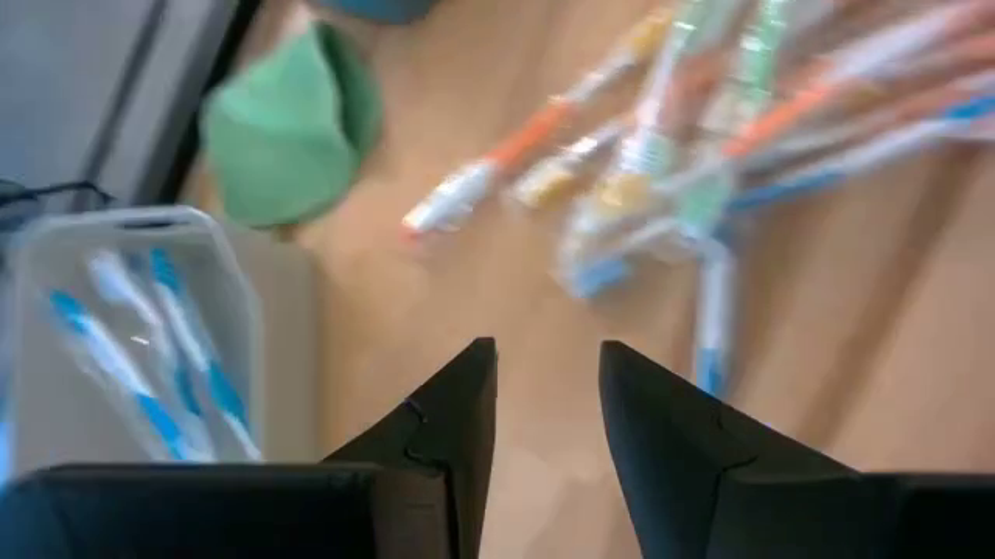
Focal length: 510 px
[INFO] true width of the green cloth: 111 mm
